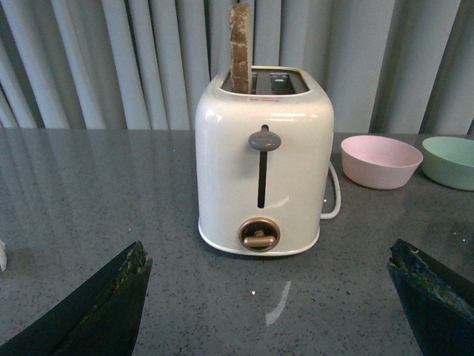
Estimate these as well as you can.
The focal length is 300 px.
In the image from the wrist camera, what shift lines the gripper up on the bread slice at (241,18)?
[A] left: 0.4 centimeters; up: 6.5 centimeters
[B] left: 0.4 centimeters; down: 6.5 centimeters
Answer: [A]
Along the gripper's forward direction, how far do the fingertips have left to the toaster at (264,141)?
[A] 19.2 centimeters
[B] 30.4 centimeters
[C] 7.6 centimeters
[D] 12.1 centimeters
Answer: [D]
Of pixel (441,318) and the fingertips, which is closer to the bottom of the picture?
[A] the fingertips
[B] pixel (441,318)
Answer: [B]
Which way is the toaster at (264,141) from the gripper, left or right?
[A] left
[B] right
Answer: [B]
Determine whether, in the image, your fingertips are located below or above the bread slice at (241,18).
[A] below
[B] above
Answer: [A]
